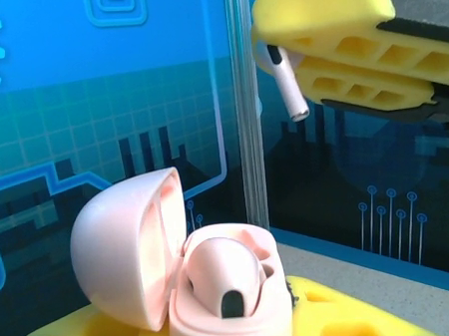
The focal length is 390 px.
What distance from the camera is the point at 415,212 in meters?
0.70

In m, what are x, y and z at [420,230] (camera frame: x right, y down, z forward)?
(0.359, 0.113, 0.707)

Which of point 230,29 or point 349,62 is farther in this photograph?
point 230,29

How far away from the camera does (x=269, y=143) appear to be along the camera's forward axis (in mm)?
873

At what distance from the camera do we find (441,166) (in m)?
0.65

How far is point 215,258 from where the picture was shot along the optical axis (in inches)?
2.44

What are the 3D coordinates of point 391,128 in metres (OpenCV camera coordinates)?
(0.297, -0.071, 0.683)

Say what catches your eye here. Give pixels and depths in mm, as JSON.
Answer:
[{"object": "pale pink charging case", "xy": [228, 318], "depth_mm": 59}]

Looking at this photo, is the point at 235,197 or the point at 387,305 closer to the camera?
the point at 387,305

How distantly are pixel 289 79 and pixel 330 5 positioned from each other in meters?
0.02

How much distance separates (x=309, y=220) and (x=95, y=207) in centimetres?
83.7

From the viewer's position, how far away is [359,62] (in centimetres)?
11.5

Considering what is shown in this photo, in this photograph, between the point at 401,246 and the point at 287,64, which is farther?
the point at 401,246

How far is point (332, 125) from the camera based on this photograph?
2.486 feet

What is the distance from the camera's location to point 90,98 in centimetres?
60.2

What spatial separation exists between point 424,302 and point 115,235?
0.69m

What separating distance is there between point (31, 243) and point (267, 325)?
583 millimetres

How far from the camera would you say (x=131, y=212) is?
6.3 centimetres
